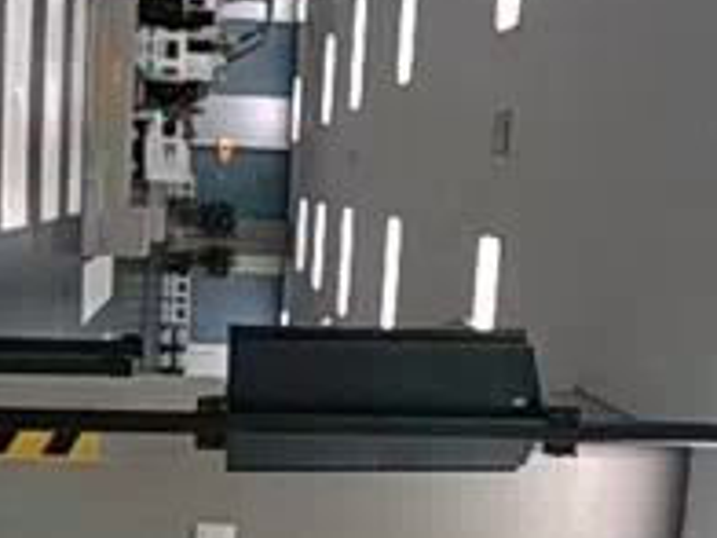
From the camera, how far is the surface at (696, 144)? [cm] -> The depth is 268.0 centimetres.
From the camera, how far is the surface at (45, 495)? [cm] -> The depth is 224.2 centimetres.
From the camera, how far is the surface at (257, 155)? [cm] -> The depth is 1080.8 centimetres.
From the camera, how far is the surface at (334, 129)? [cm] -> The depth is 907.8 centimetres.
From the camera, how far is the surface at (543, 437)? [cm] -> The depth is 175.6 centimetres.
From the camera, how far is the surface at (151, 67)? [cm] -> The depth is 840.2 centimetres.
